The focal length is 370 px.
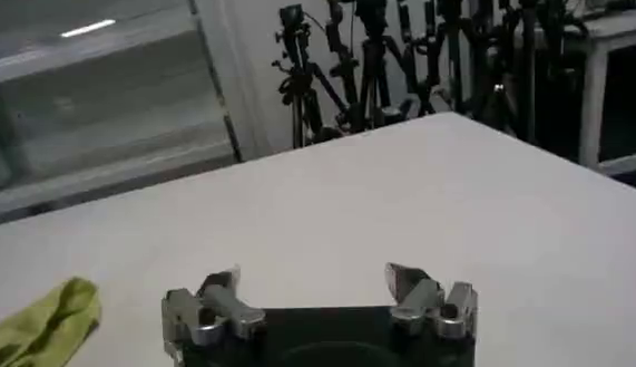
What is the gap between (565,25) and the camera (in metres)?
1.133

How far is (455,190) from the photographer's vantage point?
421 mm

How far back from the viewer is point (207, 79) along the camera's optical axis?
1.398m

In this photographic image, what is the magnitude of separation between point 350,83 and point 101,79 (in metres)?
0.921

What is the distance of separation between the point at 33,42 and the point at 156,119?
0.498 m

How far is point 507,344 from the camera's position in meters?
0.227

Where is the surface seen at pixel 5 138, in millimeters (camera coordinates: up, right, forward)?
(171, -1201, 1373)

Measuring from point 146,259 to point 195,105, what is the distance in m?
1.099

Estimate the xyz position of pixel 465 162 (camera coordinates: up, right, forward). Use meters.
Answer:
(0.027, 0.190, 0.483)

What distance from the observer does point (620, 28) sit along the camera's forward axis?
1.181m

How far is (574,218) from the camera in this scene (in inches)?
12.90

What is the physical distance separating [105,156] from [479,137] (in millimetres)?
1295

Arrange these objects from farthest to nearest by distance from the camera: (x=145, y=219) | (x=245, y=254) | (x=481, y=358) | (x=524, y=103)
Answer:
(x=524, y=103)
(x=145, y=219)
(x=245, y=254)
(x=481, y=358)

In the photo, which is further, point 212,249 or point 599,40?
point 599,40

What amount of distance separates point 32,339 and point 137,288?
9.7cm

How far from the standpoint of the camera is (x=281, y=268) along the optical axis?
1.172 ft

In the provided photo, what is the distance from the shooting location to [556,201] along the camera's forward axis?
1.172 ft

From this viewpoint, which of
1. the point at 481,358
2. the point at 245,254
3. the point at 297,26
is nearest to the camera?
the point at 481,358

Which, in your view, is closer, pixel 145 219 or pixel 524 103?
pixel 145 219

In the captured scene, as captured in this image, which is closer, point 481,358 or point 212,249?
point 481,358

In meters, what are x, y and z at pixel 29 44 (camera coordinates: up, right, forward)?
(0.509, -1.057, 1.326)

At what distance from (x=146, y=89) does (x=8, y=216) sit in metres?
0.689

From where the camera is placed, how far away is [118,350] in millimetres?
297
